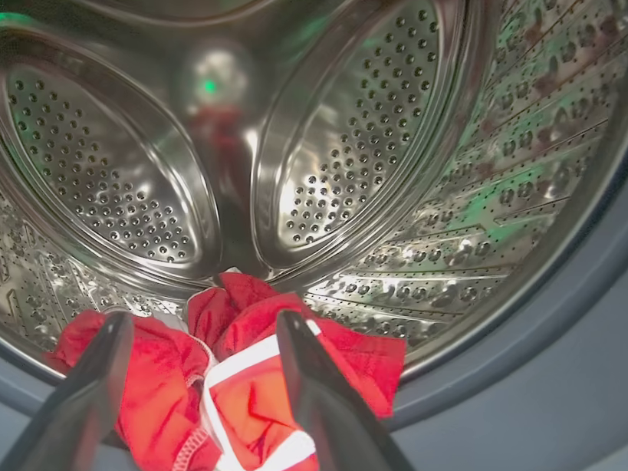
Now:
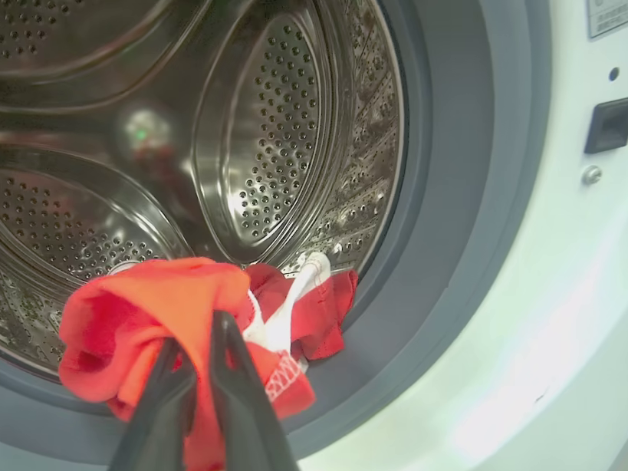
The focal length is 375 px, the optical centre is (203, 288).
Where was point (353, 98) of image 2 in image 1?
[467, 123]
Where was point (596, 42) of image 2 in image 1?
out of view
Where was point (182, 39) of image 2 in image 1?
out of view
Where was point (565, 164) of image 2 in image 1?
out of view
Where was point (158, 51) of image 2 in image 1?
out of view
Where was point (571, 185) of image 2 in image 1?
out of view
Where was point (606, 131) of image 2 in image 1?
out of view
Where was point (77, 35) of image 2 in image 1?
out of view
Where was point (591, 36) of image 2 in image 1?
out of view
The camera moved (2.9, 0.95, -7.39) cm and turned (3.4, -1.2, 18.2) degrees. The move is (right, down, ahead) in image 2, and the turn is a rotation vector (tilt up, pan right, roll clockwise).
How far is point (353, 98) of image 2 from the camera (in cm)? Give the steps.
Match in image 1: (467, 123)
Lens distortion: too large to triangulate
Depth ≈ 42.3 cm
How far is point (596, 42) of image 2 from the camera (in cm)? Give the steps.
Match in image 1: out of view, so can't triangulate
Depth ≈ 13.6 cm
